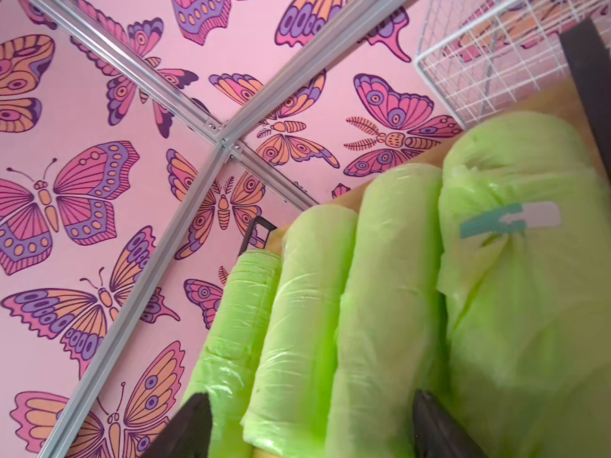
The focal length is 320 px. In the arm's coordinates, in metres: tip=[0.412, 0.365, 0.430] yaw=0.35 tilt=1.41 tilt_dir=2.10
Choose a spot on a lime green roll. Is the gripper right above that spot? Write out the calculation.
Lime green roll: pixel (390, 309)
Spot straight below the gripper: (341, 424)
Offset right in the picture ≈ 0.024 m
Offset up in the picture ≈ 0.031 m
Picture right, in the arm's axes = (cos(yaw), sin(yaw)) = (cos(0.35), sin(0.35)) = (0.939, 0.343)
Picture up, in the arm's axes = (-sin(yaw), cos(yaw)) = (-0.343, 0.939)
Move = offset right × picture right + offset up × picture up = 0.024 × (0.939, 0.343) + 0.031 × (-0.343, 0.939) = (0.012, 0.037) m
Goal = tip + move = (0.412, 0.365) + (0.012, 0.037) = (0.424, 0.402) m
Length of the move = √(0.012² + 0.037²) = 0.039 m
Lined up (within 0.02 m)? 0.039 ≥ 0.02, so no
